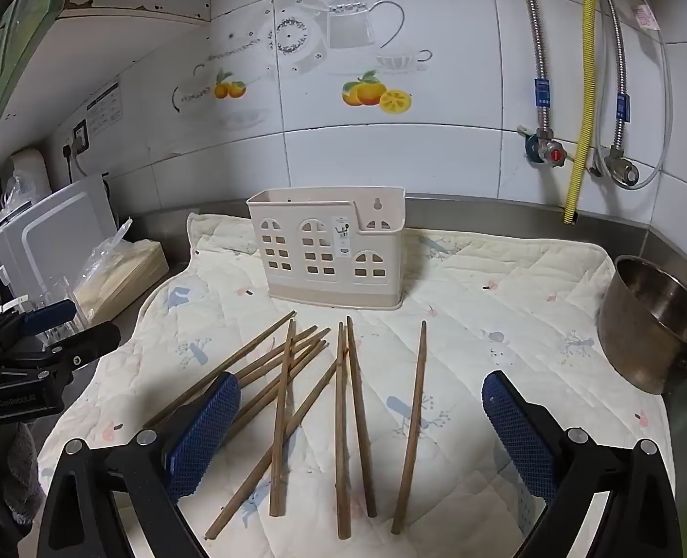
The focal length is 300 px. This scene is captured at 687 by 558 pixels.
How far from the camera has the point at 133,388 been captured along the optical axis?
0.28 meters

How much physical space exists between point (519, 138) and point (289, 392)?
0.44 m

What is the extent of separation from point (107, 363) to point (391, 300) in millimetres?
402

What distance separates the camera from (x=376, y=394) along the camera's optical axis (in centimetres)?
26.5

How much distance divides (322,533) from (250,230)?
43.2 centimetres

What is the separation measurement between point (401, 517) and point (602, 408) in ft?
0.74

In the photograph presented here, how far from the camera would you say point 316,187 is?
38.1 cm

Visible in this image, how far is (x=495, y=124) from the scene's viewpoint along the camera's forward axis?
13.55 inches

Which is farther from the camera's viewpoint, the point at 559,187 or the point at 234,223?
the point at 234,223

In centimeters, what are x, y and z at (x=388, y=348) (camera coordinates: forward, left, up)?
(31.6, -4.9, -7.6)

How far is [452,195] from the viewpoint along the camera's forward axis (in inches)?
16.28

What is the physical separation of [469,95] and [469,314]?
0.995ft

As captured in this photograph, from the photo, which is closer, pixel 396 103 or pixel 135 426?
pixel 135 426

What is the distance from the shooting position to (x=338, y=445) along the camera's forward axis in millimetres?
217

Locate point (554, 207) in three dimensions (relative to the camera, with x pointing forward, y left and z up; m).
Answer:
(0.365, -0.321, 0.113)

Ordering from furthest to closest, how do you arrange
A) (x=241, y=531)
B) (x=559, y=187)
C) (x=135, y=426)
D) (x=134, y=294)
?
(x=134, y=294)
(x=559, y=187)
(x=135, y=426)
(x=241, y=531)

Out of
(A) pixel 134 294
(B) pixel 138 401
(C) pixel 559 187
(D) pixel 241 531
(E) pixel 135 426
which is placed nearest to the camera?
(D) pixel 241 531

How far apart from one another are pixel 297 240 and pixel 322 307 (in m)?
0.10

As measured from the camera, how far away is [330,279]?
373mm

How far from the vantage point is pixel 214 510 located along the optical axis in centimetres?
16.9

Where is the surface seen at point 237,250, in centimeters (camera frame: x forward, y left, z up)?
(50.4, 18.8, 5.1)

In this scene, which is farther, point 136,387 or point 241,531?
point 136,387

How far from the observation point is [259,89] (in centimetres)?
39.6
